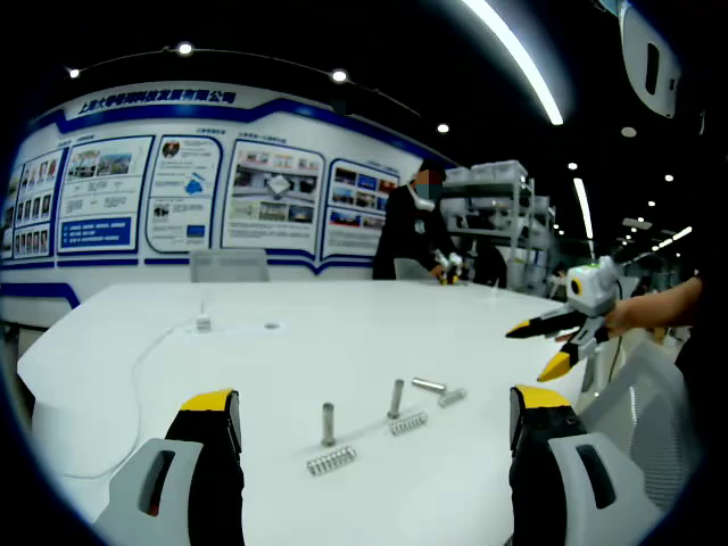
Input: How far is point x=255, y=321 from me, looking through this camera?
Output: 56.5 cm.
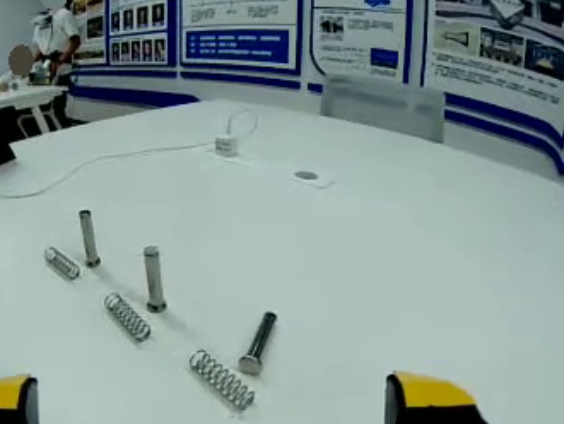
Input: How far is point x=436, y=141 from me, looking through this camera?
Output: 111.7 cm.
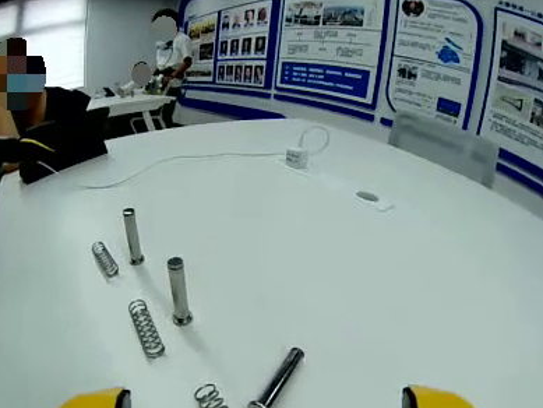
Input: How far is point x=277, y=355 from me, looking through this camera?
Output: 19.3 cm.
